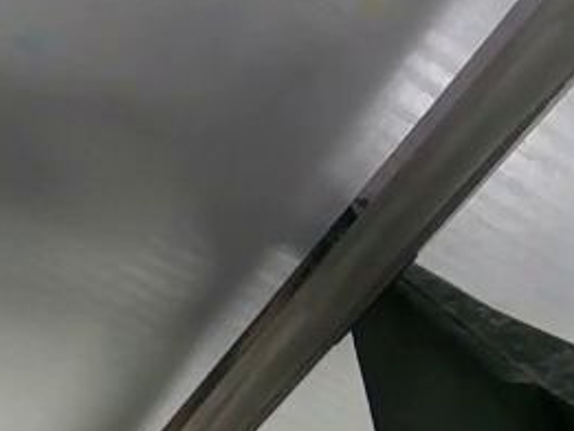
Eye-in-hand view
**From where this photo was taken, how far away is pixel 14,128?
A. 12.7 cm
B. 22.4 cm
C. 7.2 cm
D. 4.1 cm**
A.

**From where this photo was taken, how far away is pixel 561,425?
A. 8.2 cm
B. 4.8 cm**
A.

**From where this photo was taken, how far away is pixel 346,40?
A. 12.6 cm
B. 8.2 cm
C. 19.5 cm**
A.

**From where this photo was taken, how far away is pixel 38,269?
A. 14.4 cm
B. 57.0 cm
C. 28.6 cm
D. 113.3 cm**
A.

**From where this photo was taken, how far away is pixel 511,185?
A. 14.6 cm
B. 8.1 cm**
A.

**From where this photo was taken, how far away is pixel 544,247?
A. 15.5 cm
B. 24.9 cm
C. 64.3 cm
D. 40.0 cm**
A.

